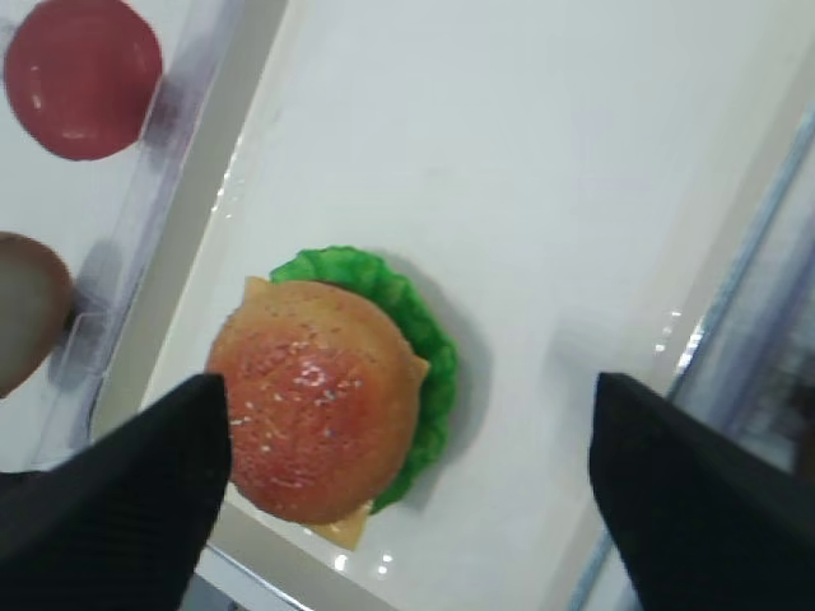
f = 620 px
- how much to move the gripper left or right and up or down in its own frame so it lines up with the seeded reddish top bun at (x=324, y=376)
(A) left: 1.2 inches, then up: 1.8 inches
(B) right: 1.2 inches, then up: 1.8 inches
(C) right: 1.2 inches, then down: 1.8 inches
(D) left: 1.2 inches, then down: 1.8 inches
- D
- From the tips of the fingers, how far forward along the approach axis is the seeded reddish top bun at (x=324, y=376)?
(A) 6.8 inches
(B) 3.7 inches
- B
